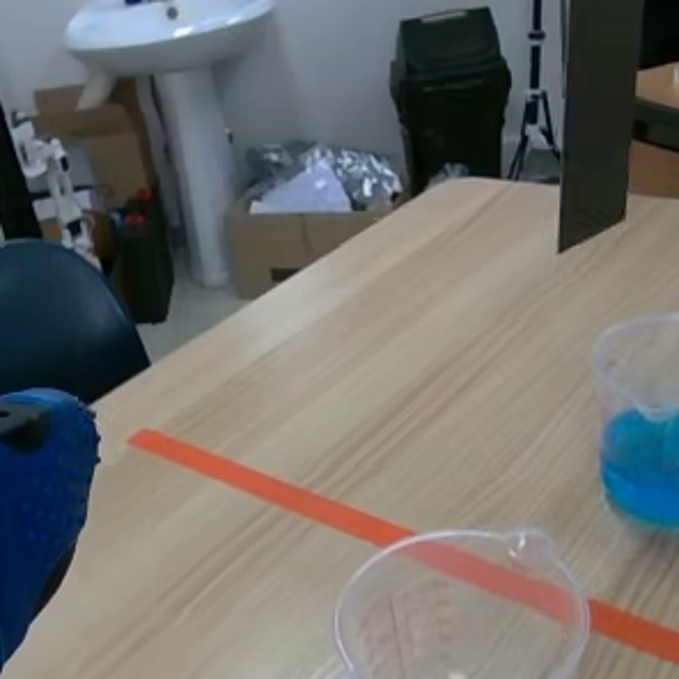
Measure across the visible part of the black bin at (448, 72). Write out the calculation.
Real size ≈ 32.1 cm
Opposite edges: (397, 109), (510, 87)
Size in the image = √((510 − 397)² + (109 − 87)²) = 115 px
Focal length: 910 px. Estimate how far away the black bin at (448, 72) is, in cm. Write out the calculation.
Distance = focal length × real size / size in the image = 910 × 32.1 / 115 = 254.0 cm
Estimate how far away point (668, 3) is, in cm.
146.9
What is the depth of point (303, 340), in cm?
72.6
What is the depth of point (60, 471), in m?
0.113
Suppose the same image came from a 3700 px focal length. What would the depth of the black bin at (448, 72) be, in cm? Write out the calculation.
Distance = focal length × real size / size in the image = 3700 × 32.1 / 115 = 1032.8 cm
